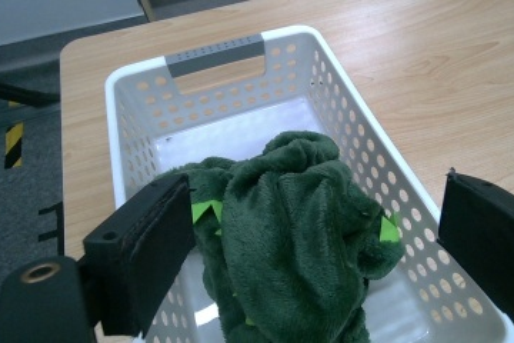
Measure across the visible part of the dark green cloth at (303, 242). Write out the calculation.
True size ≈ 11.5 cm
Edges: (206, 267), (380, 223)
Size in the image = √((380 - 206)² + (267 - 223)²) = 179 px
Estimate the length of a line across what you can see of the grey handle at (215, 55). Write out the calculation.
True size ≈ 7.7 cm
Edges: (169, 67), (263, 43)
Size in the image = √((263 - 169)² + (67 - 43)²) = 97 px
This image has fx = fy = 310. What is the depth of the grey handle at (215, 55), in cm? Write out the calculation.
Distance from the camera = focal length × true size / size in the image = 310 × 7.7 / 97 = 24.6 cm
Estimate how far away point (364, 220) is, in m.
0.174
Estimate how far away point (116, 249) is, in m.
0.061
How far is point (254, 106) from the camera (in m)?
0.303
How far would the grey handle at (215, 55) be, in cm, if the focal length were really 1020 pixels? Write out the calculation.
Distance from the camera = focal length × true size / size in the image = 1020 × 7.7 / 97 = 81.0 cm
